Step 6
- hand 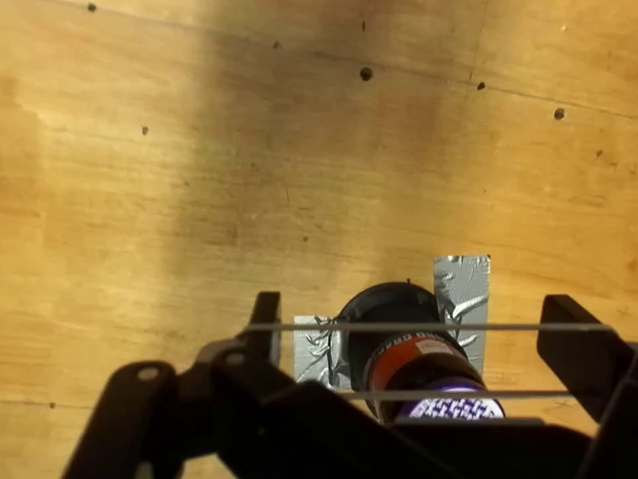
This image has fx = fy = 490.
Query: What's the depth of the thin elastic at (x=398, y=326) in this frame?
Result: Roughly 13.5 inches.
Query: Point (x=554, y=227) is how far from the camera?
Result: The depth is 15.7 inches.
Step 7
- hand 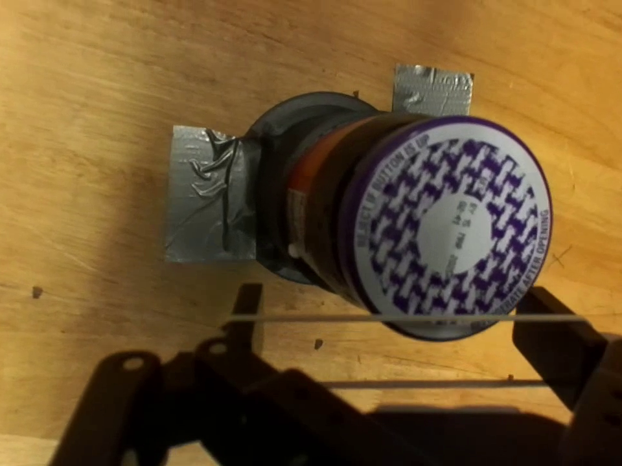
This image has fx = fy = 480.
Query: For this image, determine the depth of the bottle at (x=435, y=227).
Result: Approximately 5.3 inches.
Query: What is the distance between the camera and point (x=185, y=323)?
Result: Approximately 9.8 inches.
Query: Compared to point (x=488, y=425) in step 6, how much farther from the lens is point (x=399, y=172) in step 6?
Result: Roughly 11.0 inches.
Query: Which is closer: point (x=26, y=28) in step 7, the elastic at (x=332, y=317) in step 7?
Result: Point (x=26, y=28) in step 7, I think.
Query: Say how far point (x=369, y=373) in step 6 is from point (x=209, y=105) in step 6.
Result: Around 8.7 inches, point to point.
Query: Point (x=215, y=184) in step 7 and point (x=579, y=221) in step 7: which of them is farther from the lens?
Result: That would be point (x=579, y=221) in step 7.
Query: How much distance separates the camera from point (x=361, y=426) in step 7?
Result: Point (x=361, y=426) in step 7 sits about 3.2 inches away.
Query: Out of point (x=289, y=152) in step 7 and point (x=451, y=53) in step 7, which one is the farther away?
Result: Point (x=451, y=53) in step 7, I'd say.
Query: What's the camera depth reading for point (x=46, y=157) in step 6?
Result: Roughly 13.6 inches from the viewpoint.
